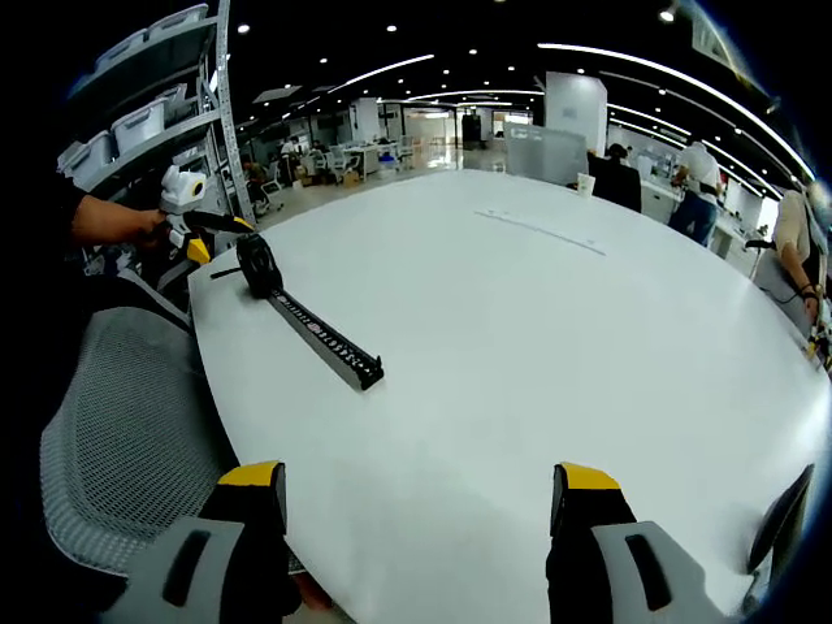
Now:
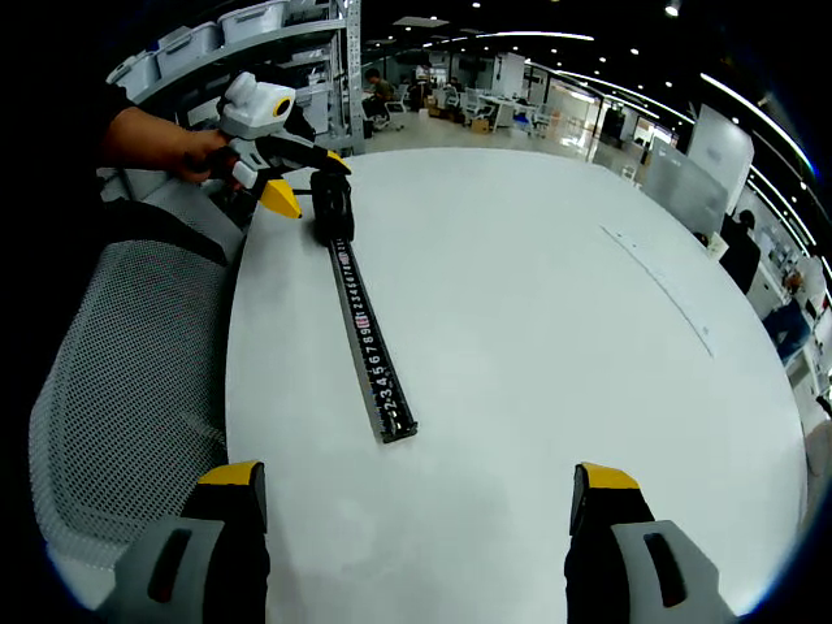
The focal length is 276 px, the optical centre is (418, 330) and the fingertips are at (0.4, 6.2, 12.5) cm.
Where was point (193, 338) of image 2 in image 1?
[174, 384]
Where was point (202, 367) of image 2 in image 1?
[188, 405]
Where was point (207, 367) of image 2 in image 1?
[192, 404]
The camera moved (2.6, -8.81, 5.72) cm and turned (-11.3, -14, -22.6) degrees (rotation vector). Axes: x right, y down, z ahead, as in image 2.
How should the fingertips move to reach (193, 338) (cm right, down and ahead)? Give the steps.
Match in image 1: (174, 384)
Lens distortion: too large to triangulate
Estimated depth ≈ 21.0 cm
Right of the camera ≈ -22.8 cm
Down from the camera ≈ 0.8 cm
Offset = (right, down, depth) - fingertips = (-22.8, 0.8, 21.0) - (0.4, 6.2, 12.5) = (-23.2, -5.4, 8.5) cm
Between the fingers? no
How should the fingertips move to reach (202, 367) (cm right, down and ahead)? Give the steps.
Match in image 1: (188, 405)
Lens distortion: too large to triangulate
Estimated depth ≈ 20.8 cm
Right of the camera ≈ -21.3 cm
Down from the camera ≈ 3.6 cm
Offset = (right, down, depth) - fingertips = (-21.3, 3.6, 20.8) - (0.4, 6.2, 12.5) = (-21.7, -2.6, 8.3) cm
Between the fingers? no
